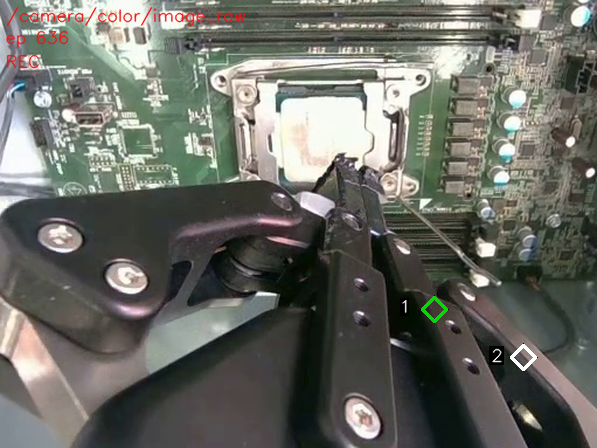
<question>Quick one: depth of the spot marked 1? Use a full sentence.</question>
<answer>From the viewpoint of this photo, the spot marked 1 is 9.6 cm away.</answer>
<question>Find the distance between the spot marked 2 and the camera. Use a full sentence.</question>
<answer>From the look of it, the spot marked 2 is 10.0 cm from the camera.</answer>
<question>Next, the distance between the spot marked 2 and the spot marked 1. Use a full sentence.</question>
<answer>The direct distance between the spot marked 2 and the spot marked 1 works out to 2.5 cm.</answer>
